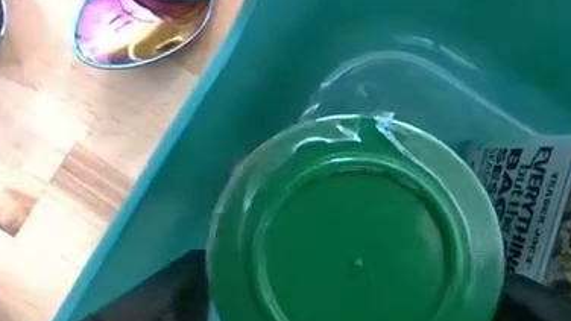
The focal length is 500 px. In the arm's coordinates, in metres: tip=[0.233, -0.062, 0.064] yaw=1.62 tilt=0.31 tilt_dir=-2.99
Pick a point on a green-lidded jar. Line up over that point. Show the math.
Green-lidded jar: pixel (356, 263)
Spot straight below the gripper: (336, 275)
Error right in the image ≈ 0.001 m
Error up in the image ≈ 0.008 m
Image right, in the arm's axes = (cos(yaw), sin(yaw)) = (cos(1.62), sin(1.62)) = (-0.049, 0.999)
Image up, in the arm's axes = (-sin(yaw), cos(yaw)) = (-0.999, -0.049)
Move = error right × image right + error up × image up = 0.001 × (-0.049, 0.999) + 0.008 × (-0.999, -0.049) = (-0.008, 0.001) m
Goal = tip + move = (0.233, -0.062) + (-0.008, 0.001) = (0.225, -0.061) m
Distance to move = √((-0.008)² + 0.001²) = 0.008 m
Lined up to begin with (within 0.02 m)? 0.008 < 0.02, so yes
